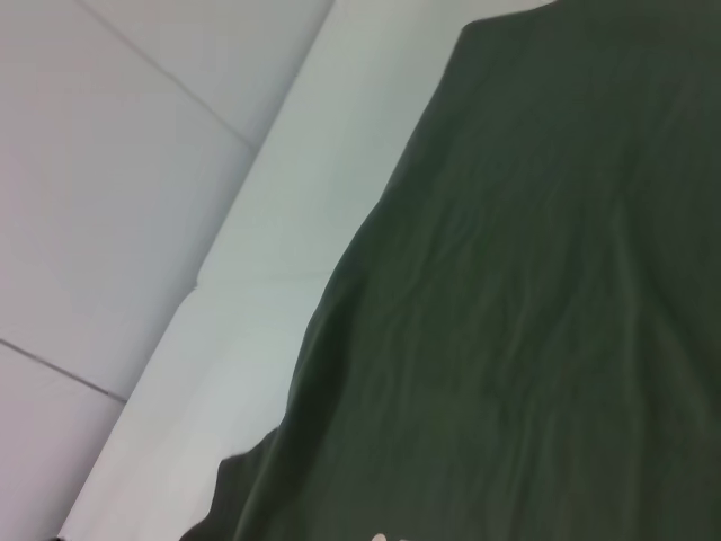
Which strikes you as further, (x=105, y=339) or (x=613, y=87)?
(x=105, y=339)

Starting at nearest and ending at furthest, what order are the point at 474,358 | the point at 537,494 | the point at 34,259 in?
the point at 537,494, the point at 474,358, the point at 34,259

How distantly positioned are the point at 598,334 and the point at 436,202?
220 millimetres

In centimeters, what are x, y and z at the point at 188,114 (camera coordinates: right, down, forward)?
(-23.8, -21.2, 91.5)

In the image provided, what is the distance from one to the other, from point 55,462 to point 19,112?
403mm

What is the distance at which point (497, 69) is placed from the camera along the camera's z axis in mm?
630

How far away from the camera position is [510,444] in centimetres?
39.8

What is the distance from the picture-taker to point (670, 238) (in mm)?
398

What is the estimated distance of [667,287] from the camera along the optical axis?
382mm

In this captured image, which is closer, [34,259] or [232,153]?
[34,259]

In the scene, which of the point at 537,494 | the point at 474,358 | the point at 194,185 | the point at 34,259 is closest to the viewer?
the point at 537,494

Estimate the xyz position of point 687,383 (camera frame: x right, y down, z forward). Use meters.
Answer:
(0.160, 0.055, 0.344)

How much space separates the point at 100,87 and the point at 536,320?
65.0 centimetres

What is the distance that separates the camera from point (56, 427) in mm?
792

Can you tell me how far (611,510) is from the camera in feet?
1.106

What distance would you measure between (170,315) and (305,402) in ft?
1.291

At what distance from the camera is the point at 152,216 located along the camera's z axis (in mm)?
875

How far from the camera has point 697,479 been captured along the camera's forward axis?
1.038ft

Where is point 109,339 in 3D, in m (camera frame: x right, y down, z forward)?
(-0.312, 0.081, 0.834)

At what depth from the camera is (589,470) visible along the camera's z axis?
35.6 centimetres

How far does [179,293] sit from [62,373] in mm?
169

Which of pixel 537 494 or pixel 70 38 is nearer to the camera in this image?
pixel 537 494

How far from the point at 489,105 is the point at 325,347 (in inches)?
10.11
